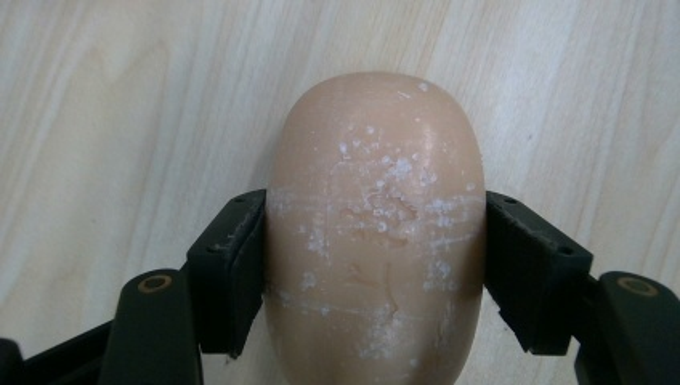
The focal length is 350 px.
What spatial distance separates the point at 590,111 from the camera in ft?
0.379

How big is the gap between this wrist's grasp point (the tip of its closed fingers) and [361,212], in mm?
41

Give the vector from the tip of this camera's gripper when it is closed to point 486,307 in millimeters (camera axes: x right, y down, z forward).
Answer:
(39, 31, 2)

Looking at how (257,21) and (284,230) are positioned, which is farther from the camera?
(257,21)

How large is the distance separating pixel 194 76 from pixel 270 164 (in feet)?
0.129

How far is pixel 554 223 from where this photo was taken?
116 millimetres

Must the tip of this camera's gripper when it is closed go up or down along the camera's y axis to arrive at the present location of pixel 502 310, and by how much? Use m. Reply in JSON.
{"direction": "down", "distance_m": 0.020}

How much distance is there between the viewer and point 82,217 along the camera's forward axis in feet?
0.384

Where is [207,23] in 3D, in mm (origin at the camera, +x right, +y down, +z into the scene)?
(-45, -57, 117)

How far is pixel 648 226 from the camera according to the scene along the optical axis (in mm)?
115

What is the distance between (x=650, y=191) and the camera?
115 mm

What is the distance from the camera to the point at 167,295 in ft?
0.203

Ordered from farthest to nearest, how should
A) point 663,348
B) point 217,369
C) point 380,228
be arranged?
point 217,369
point 380,228
point 663,348

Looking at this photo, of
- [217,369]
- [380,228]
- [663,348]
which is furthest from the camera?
[217,369]

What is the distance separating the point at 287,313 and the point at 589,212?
0.104m

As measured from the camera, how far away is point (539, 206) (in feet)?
0.380

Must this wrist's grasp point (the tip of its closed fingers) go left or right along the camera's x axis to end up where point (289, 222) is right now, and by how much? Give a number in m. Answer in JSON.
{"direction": "left", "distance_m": 0.021}

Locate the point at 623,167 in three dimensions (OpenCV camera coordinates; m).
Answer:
(0.095, -0.008, 0.115)

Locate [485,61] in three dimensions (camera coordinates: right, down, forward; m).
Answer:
(0.048, -0.044, 0.116)

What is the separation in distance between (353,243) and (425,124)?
31 millimetres

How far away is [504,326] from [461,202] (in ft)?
0.207

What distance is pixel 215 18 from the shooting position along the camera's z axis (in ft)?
0.383

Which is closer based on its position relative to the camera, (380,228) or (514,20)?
(380,228)

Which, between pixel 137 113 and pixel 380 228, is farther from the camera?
pixel 137 113

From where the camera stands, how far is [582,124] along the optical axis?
0.116 m

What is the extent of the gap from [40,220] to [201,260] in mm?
91

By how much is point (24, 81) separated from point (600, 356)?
0.579 ft
